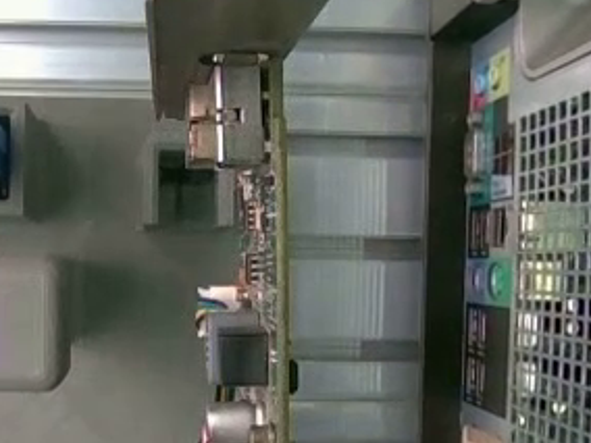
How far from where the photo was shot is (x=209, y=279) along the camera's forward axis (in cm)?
30.9

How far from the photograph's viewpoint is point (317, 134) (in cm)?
32.4

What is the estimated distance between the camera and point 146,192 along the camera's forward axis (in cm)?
26.9

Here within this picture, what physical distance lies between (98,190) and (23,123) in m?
0.05

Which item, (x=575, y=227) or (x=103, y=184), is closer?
(x=575, y=227)

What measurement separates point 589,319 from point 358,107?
132 mm

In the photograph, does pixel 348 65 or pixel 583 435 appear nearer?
pixel 583 435

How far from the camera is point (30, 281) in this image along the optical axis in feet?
0.54

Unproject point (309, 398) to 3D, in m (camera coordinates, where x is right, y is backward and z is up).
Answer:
(0.005, -0.318, -0.069)

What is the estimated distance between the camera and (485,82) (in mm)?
303

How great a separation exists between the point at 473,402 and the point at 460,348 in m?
0.02

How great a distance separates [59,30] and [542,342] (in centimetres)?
20.4

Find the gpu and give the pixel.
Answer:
[273, 321]

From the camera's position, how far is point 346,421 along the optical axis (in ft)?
1.05

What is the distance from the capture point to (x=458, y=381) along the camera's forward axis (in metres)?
0.31

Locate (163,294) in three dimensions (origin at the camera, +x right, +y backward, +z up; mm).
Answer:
(-50, -305, -27)

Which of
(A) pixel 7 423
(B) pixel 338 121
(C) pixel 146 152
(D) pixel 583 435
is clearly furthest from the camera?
(B) pixel 338 121

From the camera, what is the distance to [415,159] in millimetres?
329
